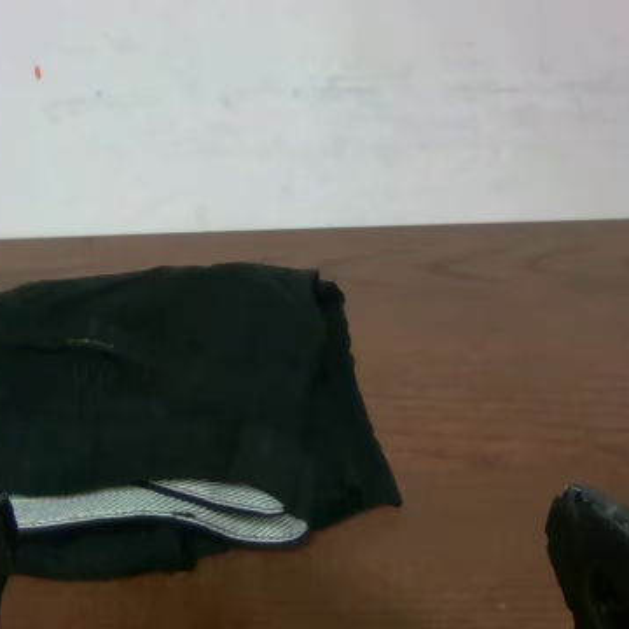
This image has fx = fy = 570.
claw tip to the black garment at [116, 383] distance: 0.222 m
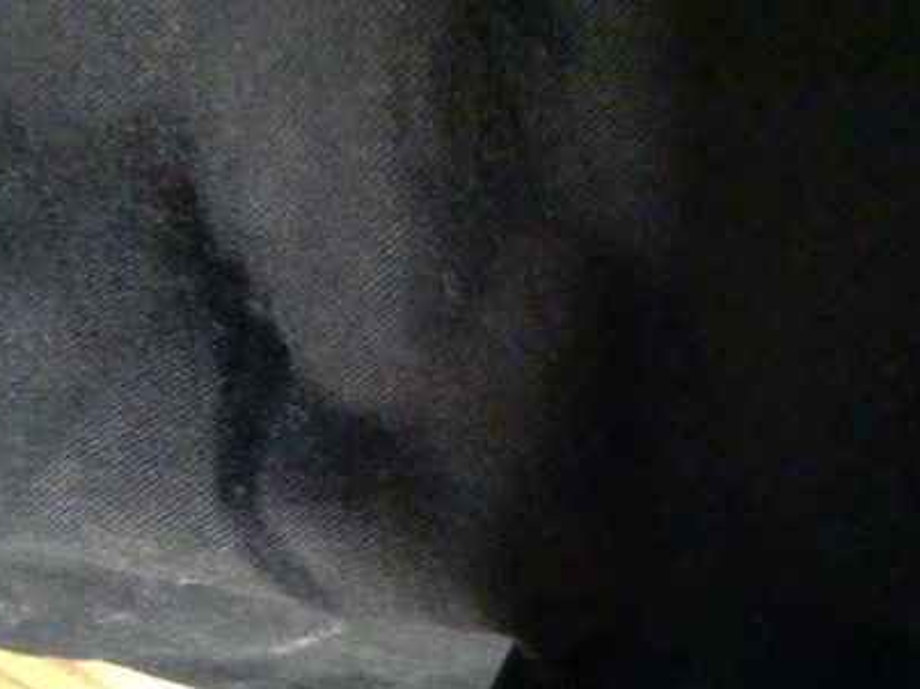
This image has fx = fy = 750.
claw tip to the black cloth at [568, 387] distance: 0.039 m
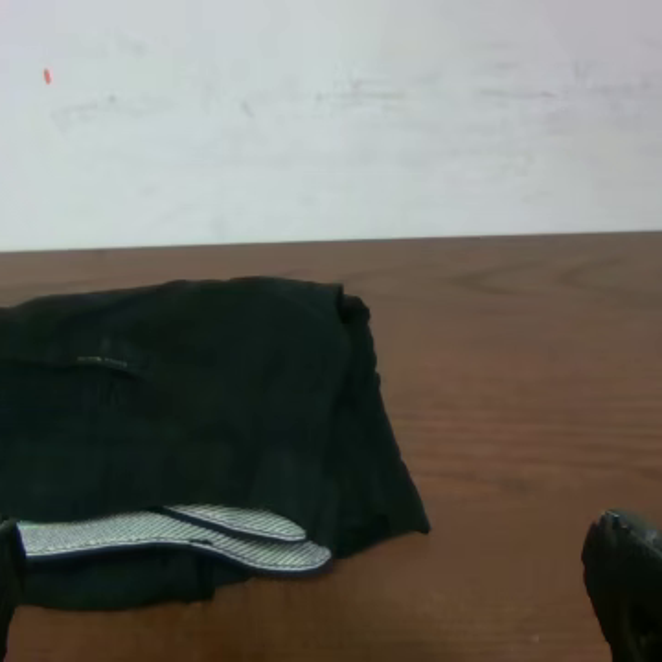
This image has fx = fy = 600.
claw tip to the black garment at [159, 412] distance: 0.213 m
